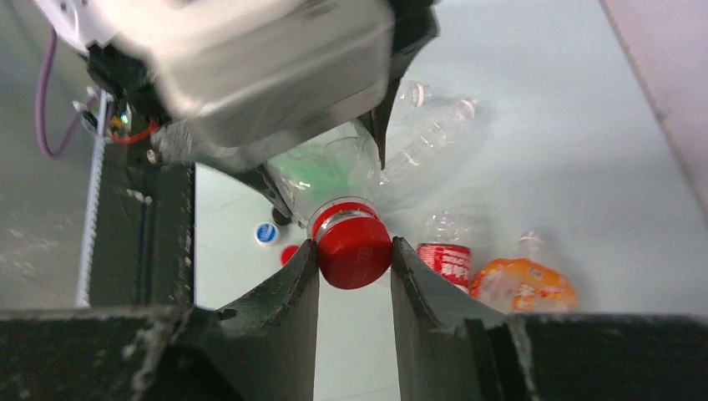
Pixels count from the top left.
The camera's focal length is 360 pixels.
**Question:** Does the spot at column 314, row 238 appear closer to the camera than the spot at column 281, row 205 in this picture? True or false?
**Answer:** true

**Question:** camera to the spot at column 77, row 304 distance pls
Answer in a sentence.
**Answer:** It's about 42.1 cm away.

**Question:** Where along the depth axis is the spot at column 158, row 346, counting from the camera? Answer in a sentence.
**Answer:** That's 3.8 cm.

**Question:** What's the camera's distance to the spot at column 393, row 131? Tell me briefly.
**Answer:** Close to 52.5 cm.

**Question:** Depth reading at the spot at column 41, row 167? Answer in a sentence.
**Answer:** The spot at column 41, row 167 sits about 47.4 cm away.

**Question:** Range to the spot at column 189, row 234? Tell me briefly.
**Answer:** 45.9 cm.

